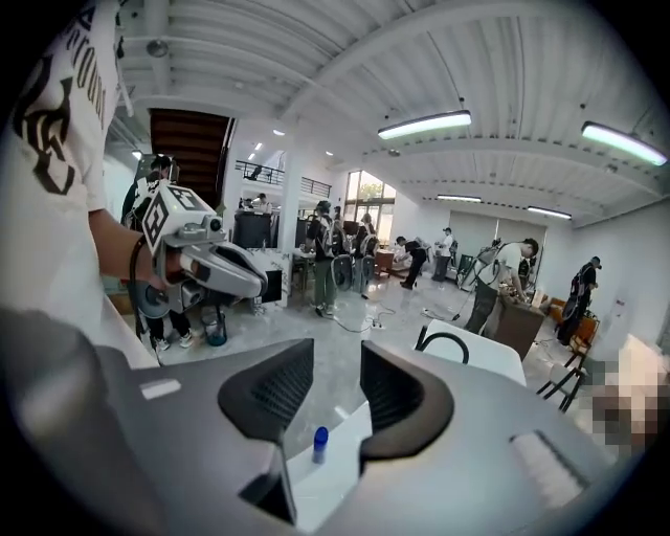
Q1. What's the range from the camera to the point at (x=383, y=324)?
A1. The estimated depth of the point at (x=383, y=324) from the camera is 216.6 centimeters.

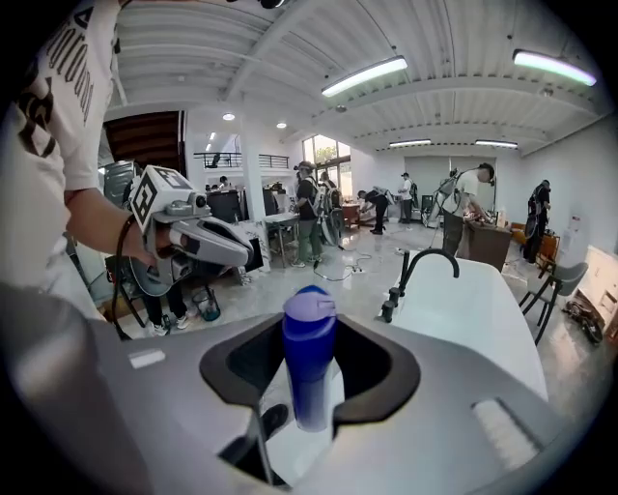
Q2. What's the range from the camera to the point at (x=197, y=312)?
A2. The estimated depth of the point at (x=197, y=312) from the camera is 126.0 centimeters.

